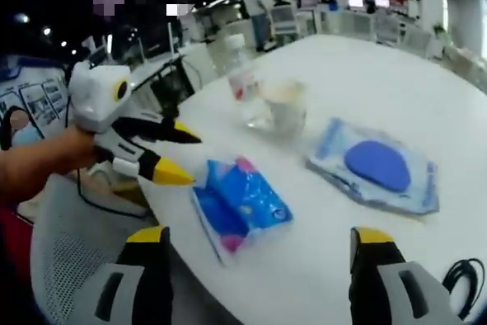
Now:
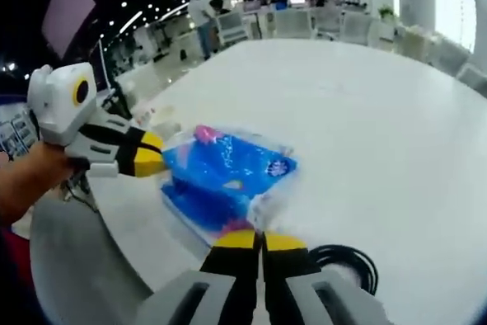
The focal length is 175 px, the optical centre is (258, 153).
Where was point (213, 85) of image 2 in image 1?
[310, 72]
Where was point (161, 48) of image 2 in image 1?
[208, 34]
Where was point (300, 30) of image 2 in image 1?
[360, 34]
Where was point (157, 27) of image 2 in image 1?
[204, 14]
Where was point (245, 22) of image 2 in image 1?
[300, 18]
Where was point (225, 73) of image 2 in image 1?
[318, 62]
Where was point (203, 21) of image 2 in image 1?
[257, 11]
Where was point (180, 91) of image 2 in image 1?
[265, 71]
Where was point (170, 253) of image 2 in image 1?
[313, 296]
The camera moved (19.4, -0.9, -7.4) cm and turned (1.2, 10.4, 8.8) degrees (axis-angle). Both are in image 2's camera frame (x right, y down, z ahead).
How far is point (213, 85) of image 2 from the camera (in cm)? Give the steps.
Same point in image 1: (310, 72)
Lens distortion: too large to triangulate
Depth by eye: about 57.6 cm
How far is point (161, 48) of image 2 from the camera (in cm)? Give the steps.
Same point in image 1: (208, 34)
Lens distortion: too large to triangulate
Depth by eye: about 419.2 cm
